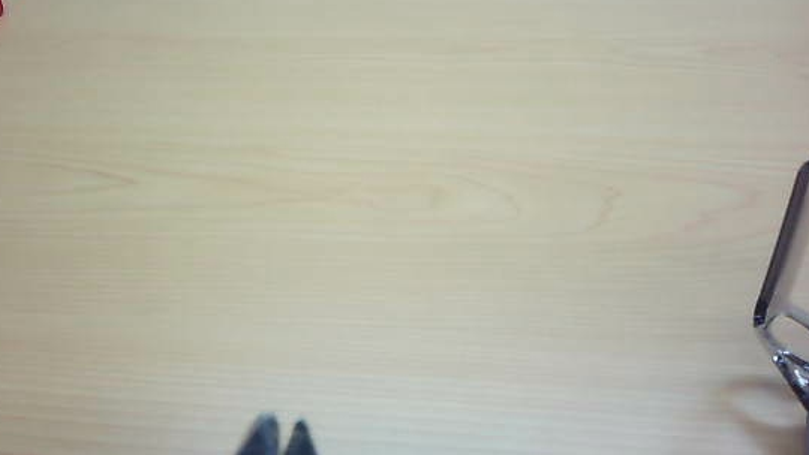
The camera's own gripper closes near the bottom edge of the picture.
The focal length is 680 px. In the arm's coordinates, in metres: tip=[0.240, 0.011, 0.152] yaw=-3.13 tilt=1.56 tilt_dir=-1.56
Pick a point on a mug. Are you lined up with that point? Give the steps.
Mug: pixel (790, 292)
Where the gripper would land if lowered vertically: below the picture
Gap right in the picture ≈ 0.166 m
Gap up in the picture ≈ 0.133 m
Picture right, in the arm's axes = (cos(yaw), sin(yaw)) = (cos(-3.13), sin(-3.13)) = (-1.000, -0.012)
Picture up, in the arm's axes = (-sin(yaw), cos(yaw)) = (0.012, -1.000)
Move = gap right · picture right + gap up · picture up = 0.166 · (-1.000, -0.012) + 0.133 · (0.012, -1.000) = (-0.164, -0.135) m
Goal = tip + move = (0.240, 0.011) + (-0.164, -0.135) = (0.076, -0.124) m
Length of the move = √((-0.164)² + (-0.135)²) = 0.212 m
Lined up (within 0.02 m)? 0.212 ≥ 0.02, so no
